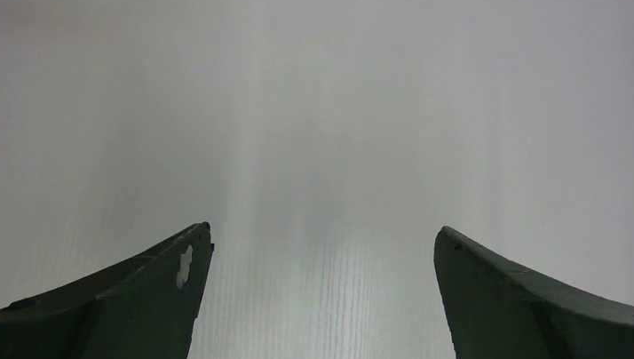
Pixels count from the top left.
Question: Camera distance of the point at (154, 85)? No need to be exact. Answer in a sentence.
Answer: In camera coordinates, the point at (154, 85) has a depth of 272 millimetres.

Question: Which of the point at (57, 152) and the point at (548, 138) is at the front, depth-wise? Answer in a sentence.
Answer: Of the two, the point at (57, 152) and the point at (548, 138), the one nearest the camera is the point at (57, 152).

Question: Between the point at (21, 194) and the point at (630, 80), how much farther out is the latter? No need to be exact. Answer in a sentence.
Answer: Behind the point at (21, 194), at a greater camera distance, sits the point at (630, 80), by 191 millimetres.

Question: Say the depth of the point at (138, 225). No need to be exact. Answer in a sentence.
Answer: Seen from the camera, the point at (138, 225) lies at a depth of 254 millimetres.

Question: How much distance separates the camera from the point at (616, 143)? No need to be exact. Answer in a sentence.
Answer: The camera is separated from the point at (616, 143) by 406 millimetres.

